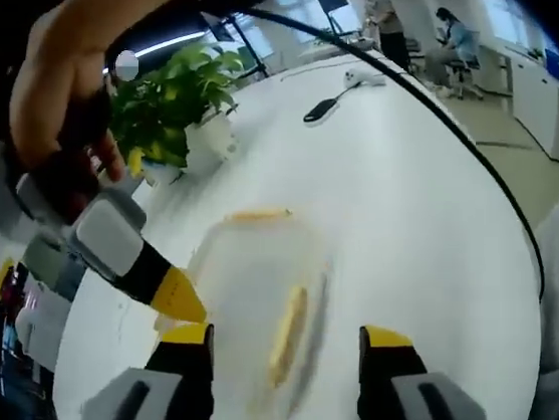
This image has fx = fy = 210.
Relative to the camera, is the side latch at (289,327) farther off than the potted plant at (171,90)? no
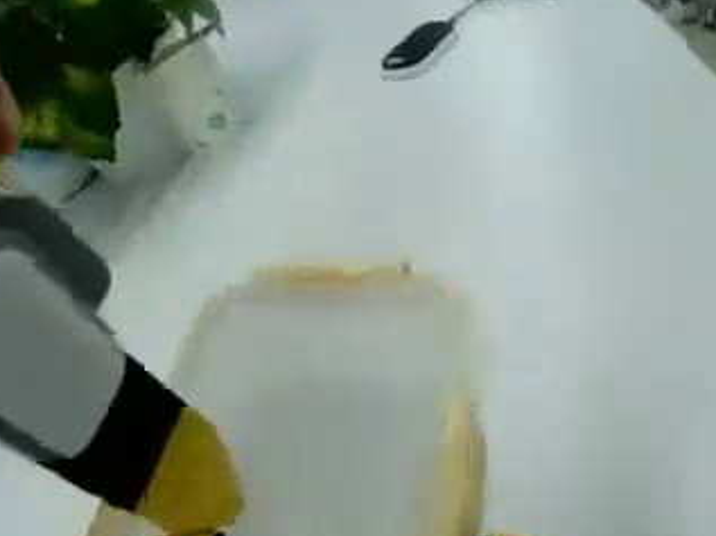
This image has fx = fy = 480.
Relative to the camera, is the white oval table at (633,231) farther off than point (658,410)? yes
